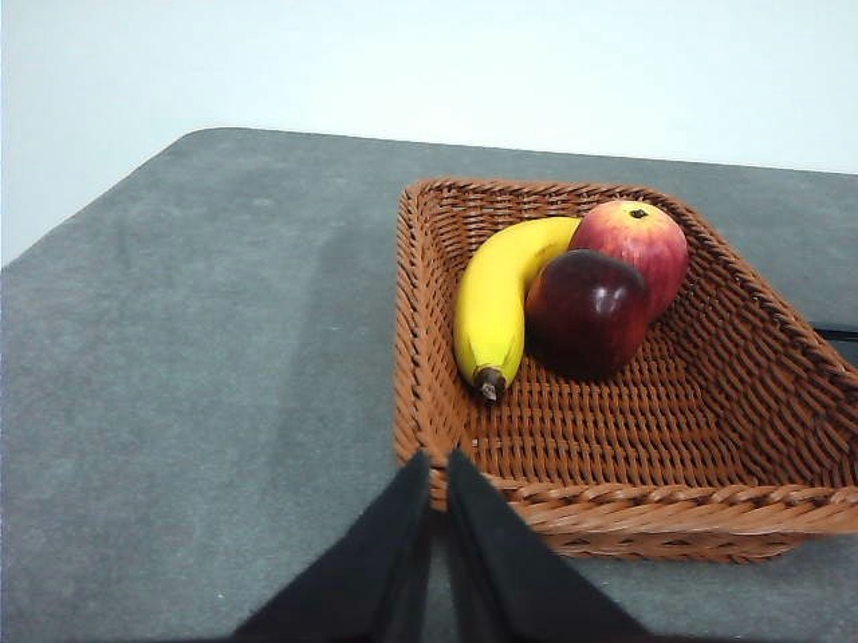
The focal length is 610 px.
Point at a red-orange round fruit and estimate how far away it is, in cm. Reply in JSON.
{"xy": [633, 237], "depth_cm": 33.8}
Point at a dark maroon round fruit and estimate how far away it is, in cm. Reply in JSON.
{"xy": [587, 310], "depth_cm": 30.1}
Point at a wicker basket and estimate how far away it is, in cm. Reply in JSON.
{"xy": [644, 496], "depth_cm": 19.5}
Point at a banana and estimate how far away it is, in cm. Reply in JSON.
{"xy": [499, 302], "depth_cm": 31.7}
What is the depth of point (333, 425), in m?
0.302
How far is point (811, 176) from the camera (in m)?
0.707
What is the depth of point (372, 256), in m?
0.460
